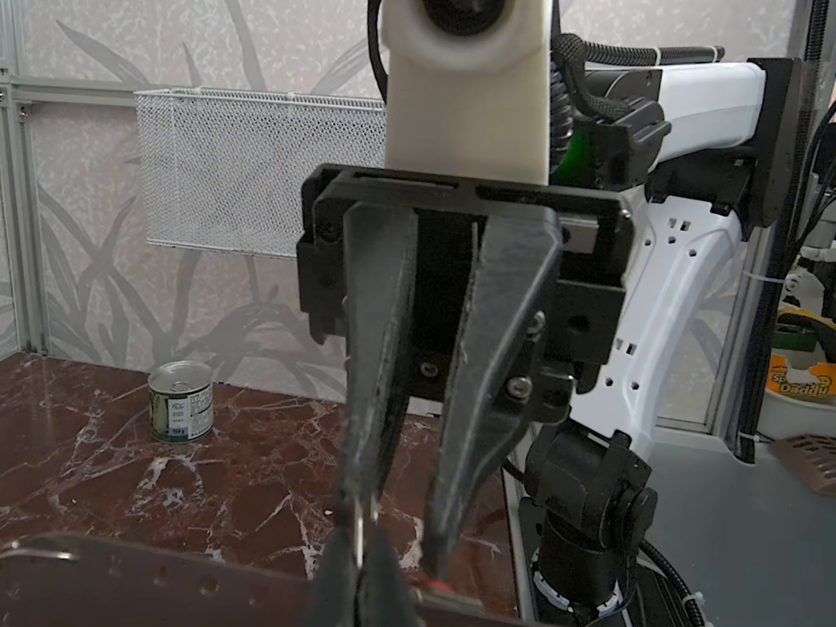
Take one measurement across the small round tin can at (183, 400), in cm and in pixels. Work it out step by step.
Physical span ≈ 6.7 cm
Edges: (151, 401), (212, 400)
Apparent span = sqrt((212 - 151)^2 + (401 - 400)^2) = 61 px
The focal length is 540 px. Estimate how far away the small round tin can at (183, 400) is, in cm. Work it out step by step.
Depth = focal length * physical span / apparent span = 540 * 6.7 / 61 = 59.3 cm
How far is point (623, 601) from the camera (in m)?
0.446
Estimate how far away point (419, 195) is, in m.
0.165
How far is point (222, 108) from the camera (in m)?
0.713
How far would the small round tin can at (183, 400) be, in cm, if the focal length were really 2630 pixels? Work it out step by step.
Depth = focal length * physical span / apparent span = 2630 * 6.7 / 61 = 288.9 cm
